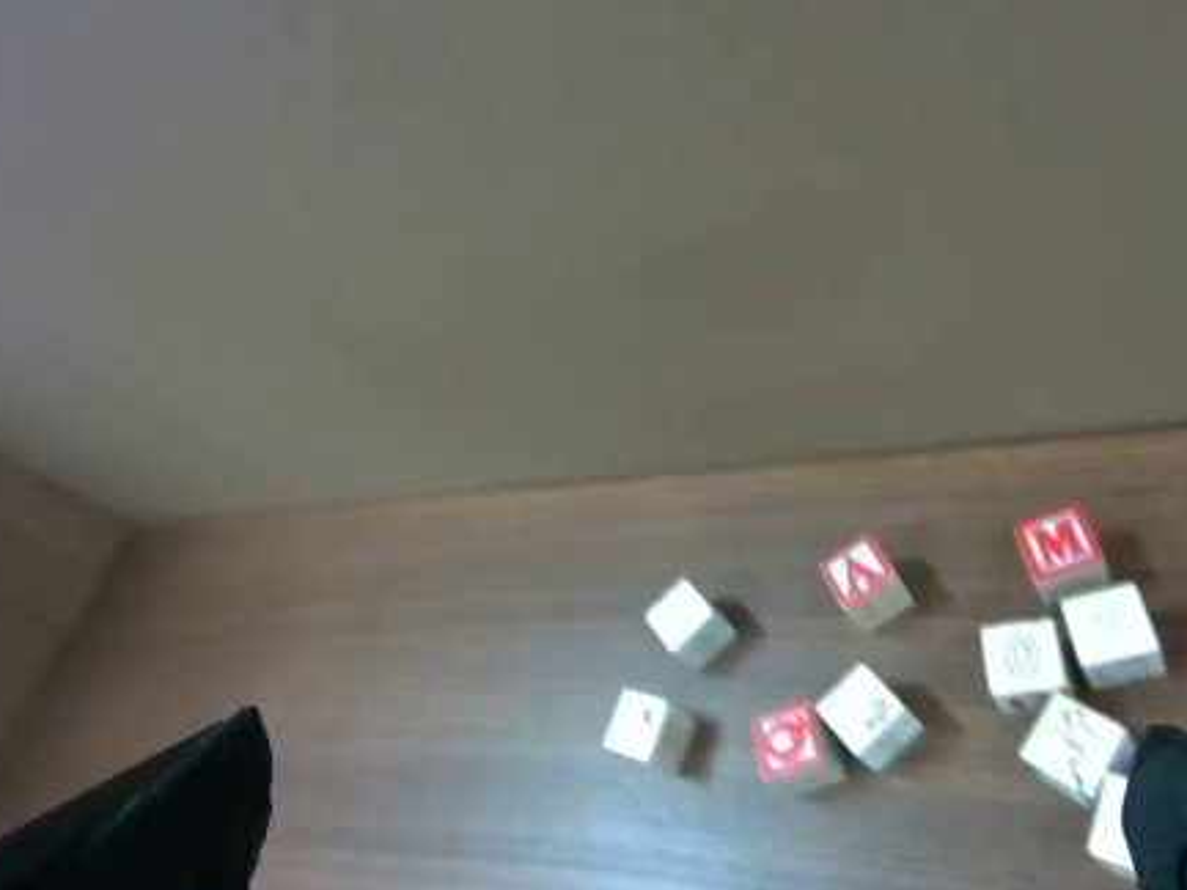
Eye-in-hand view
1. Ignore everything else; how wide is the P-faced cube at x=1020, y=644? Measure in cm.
About 3 cm
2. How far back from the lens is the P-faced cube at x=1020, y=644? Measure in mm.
About 376 mm
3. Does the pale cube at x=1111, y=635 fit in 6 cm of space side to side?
Yep
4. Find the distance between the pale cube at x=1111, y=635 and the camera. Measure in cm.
About 36 cm
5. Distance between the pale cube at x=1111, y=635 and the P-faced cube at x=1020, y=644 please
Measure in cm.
About 4 cm
